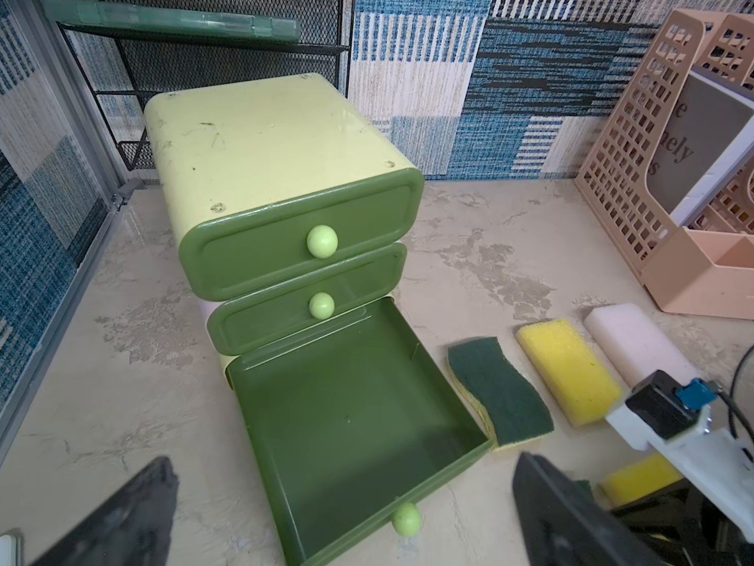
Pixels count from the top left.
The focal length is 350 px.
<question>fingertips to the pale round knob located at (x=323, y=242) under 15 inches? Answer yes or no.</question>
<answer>yes</answer>
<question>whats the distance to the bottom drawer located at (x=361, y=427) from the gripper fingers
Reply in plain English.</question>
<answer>About 11.3 inches straight-line.</answer>
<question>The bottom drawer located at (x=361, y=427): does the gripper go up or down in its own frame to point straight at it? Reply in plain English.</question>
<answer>The gripper should go down.</answer>
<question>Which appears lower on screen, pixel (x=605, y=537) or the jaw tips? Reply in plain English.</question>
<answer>In the frame, pixel (x=605, y=537) appears lower than the jaw tips.</answer>
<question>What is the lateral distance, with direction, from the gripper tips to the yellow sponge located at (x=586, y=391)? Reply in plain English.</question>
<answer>10.3 inches right, roughly.</answer>
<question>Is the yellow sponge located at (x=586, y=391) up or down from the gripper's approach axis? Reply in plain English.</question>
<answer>Go down.</answer>
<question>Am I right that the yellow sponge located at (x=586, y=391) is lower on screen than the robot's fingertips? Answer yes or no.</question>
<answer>No.</answer>
